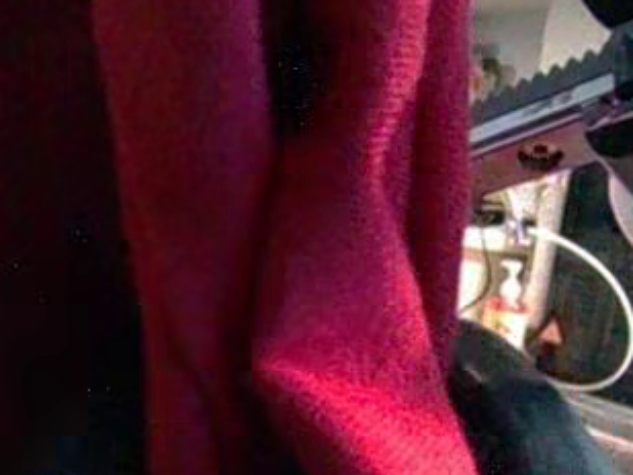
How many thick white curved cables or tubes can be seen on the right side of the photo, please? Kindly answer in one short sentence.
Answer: There is one thick white curved cable or tube.
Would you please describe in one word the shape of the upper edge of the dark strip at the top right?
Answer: Jagged
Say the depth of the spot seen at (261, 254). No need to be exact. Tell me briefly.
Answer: Close to 61 mm.
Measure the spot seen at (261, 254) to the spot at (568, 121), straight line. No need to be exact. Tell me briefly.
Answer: Best guess: 66 mm.
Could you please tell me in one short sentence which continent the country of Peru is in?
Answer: Peru is in South America.
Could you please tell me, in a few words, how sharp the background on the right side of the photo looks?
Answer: Blurry and out of focus
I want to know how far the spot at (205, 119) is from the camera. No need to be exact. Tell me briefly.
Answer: Roughly 59 mm from the viewpoint.
